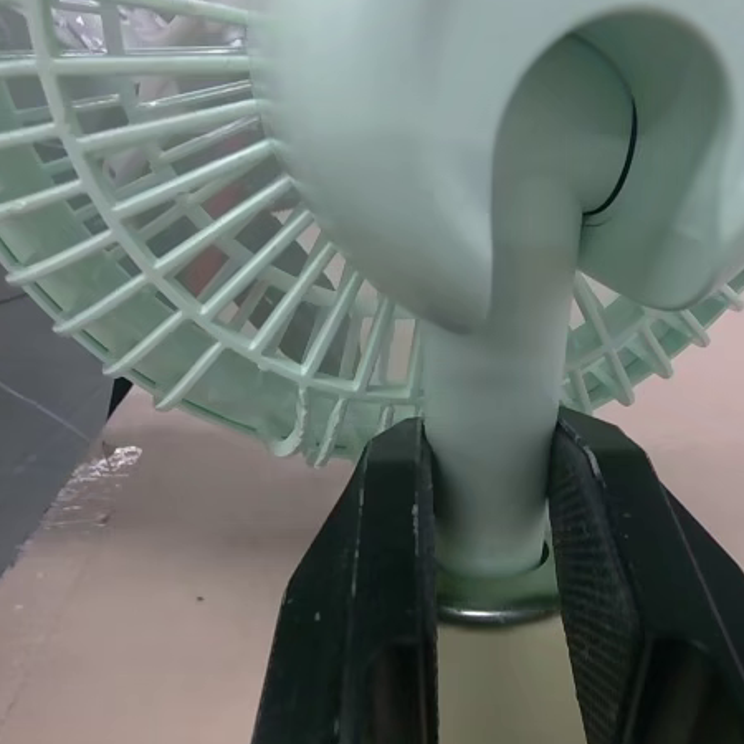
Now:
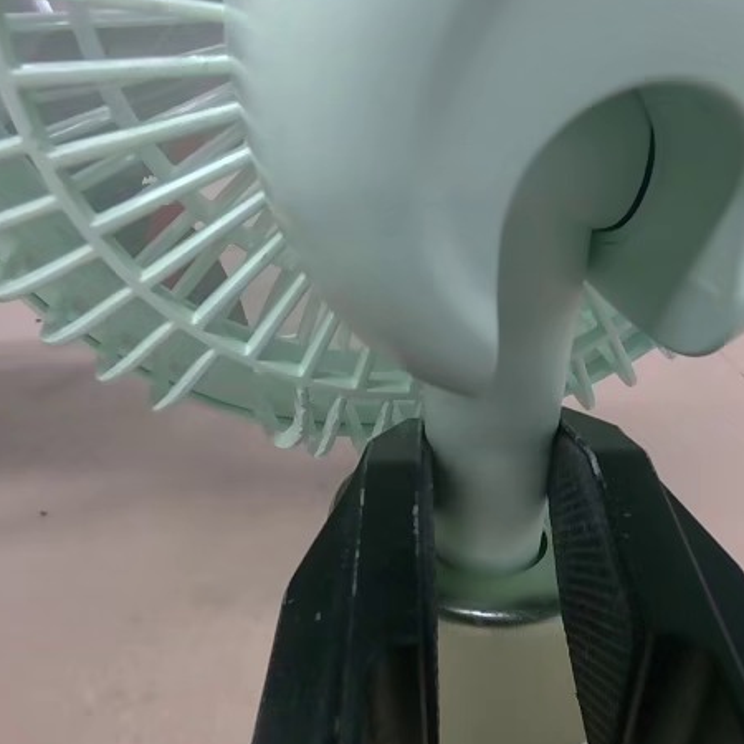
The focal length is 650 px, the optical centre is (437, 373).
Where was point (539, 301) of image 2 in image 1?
moved
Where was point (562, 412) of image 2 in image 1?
on the gripper
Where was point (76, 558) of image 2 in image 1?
[232, 652]
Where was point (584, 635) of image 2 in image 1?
on the gripper
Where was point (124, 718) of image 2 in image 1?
out of view
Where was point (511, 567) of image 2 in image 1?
moved
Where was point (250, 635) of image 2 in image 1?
out of view
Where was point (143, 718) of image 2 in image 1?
out of view
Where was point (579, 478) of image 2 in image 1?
on the gripper
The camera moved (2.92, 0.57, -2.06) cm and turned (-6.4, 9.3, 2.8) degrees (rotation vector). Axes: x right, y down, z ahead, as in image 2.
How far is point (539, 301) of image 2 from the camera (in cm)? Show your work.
In image 1: it moved, so can't triangulate
Depth ~ 6.6 cm
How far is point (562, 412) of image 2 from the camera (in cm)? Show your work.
In image 1: it moves with the camera, so can't triangulate
Depth ~ 8.7 cm
